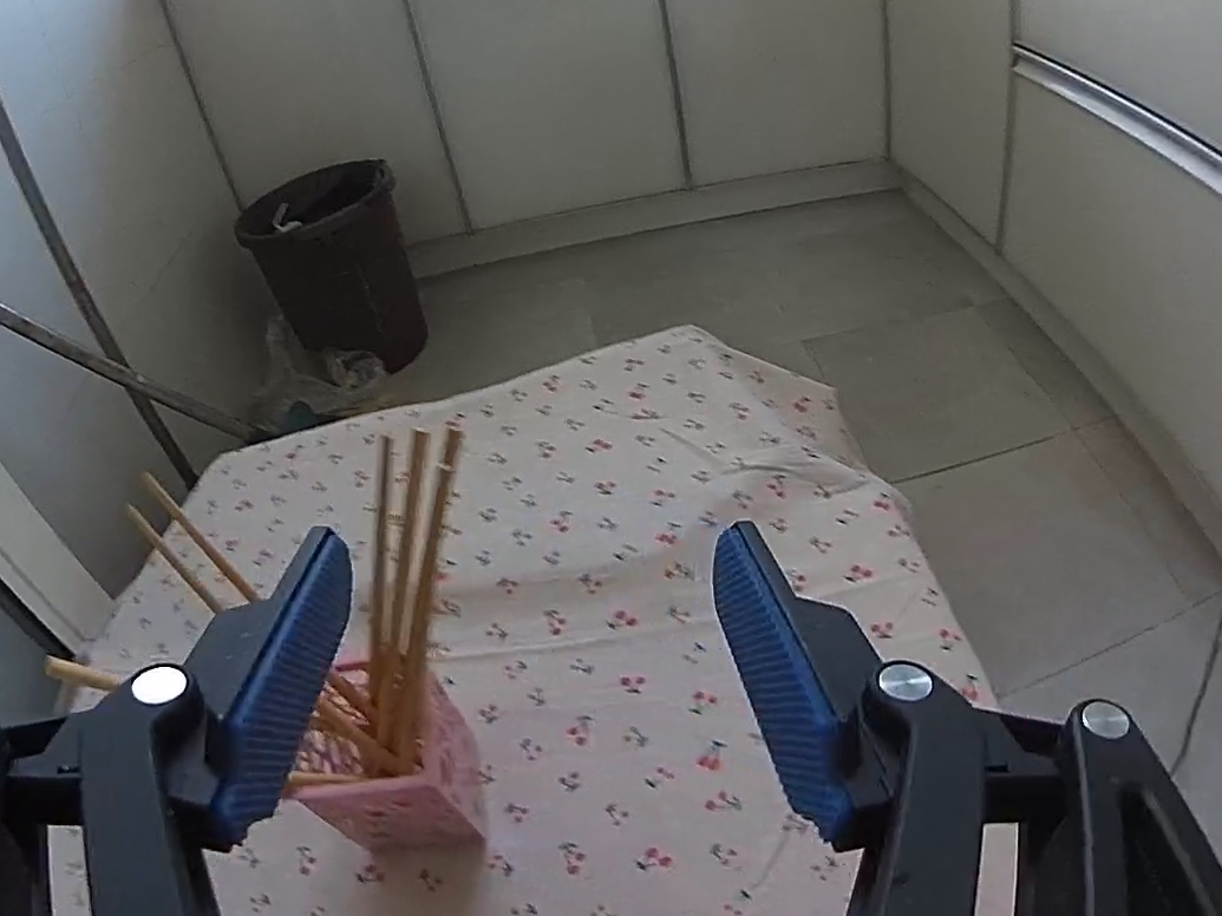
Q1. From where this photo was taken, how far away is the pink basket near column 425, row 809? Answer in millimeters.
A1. 290

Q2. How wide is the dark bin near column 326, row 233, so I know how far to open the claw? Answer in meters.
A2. 0.214

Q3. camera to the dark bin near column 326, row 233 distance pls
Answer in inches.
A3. 38.3

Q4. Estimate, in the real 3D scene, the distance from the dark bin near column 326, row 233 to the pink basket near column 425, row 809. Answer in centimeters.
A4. 81.9

